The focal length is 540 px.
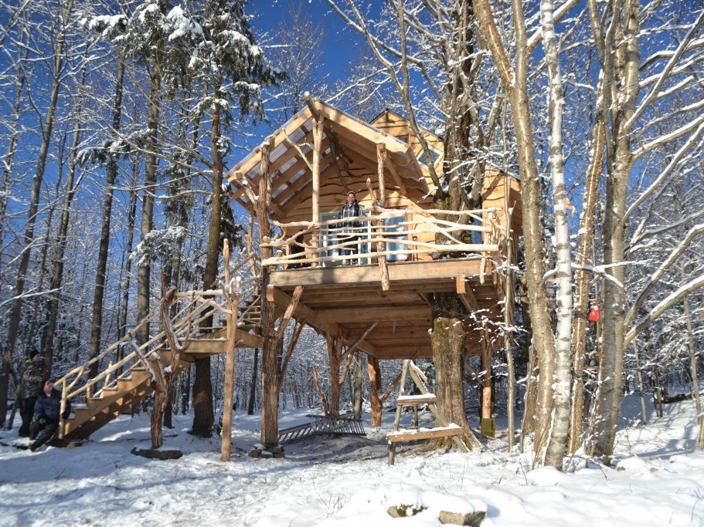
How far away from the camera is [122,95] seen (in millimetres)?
18169

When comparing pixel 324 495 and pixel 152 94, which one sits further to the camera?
pixel 152 94

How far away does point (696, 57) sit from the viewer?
7858mm

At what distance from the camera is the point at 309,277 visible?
37.5 ft

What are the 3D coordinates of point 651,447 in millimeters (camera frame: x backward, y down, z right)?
(-12681, 4307, 6988)

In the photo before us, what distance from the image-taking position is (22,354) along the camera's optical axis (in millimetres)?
28460

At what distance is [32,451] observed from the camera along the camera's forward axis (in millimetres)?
10080

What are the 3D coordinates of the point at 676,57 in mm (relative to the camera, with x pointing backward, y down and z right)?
(-7395, -2804, 4408)

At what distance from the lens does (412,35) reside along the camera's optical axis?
13.9 meters

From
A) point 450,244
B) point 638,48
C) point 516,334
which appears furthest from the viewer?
point 516,334

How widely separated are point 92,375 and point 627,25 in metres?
16.3

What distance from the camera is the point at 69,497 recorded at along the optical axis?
7819mm

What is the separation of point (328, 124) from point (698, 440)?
11351mm

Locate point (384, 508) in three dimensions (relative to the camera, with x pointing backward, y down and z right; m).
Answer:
(-4.91, 2.23, 0.29)

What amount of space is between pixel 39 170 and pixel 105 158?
1.78m

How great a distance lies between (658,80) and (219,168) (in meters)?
10.9

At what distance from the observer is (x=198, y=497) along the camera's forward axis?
8.07 m

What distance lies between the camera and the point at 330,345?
16.6 meters

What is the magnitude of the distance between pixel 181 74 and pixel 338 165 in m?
5.20

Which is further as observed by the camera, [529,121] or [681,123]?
[681,123]

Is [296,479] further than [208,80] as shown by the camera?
No

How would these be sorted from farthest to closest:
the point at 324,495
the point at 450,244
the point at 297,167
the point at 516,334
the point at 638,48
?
the point at 516,334
the point at 297,167
the point at 450,244
the point at 638,48
the point at 324,495

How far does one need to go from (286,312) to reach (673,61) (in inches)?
330
